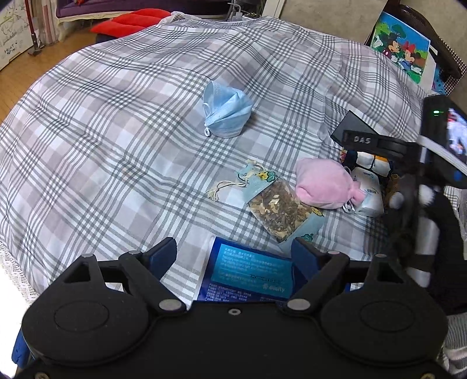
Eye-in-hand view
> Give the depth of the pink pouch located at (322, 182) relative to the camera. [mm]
The depth is 265 mm.
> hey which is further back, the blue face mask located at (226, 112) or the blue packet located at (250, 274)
The blue face mask is further away.
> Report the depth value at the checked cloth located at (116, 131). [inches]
Close to 11.4 in.
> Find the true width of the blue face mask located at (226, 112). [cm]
7.2 cm
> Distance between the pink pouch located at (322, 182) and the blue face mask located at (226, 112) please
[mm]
That's roughly 167 mm.
